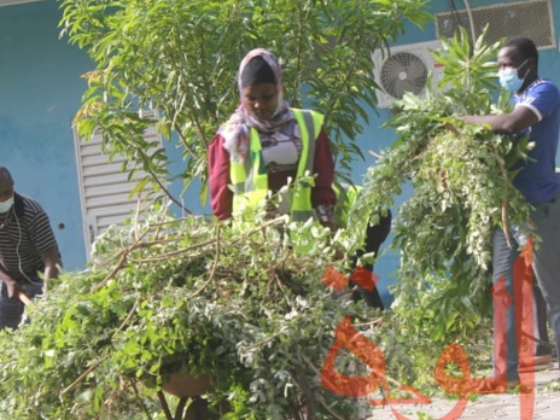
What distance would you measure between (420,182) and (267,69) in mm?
1143

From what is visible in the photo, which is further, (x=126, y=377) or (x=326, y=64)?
(x=326, y=64)

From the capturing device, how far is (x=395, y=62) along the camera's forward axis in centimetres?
1244

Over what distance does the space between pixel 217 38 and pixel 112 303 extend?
2413mm

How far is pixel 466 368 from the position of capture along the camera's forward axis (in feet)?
24.4

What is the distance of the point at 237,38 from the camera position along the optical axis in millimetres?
6820

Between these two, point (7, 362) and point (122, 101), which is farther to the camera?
point (122, 101)

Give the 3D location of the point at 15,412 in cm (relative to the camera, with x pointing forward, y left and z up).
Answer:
(484, 101, -77)

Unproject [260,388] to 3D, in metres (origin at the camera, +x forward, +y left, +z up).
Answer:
(4.65, 0.07, -0.65)

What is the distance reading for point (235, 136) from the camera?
18.7ft

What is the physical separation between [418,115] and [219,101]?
1.17m

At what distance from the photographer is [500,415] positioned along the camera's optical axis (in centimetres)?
628

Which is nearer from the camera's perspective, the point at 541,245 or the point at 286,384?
the point at 286,384

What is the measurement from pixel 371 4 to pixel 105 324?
10.5 feet

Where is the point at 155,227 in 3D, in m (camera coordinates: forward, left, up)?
(5.14, 0.51, -0.07)

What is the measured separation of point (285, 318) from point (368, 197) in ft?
5.31

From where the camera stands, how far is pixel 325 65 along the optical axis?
7298mm

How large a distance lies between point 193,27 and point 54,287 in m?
2.14

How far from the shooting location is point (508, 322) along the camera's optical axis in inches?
267

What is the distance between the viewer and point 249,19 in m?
6.95

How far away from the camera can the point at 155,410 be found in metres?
5.48
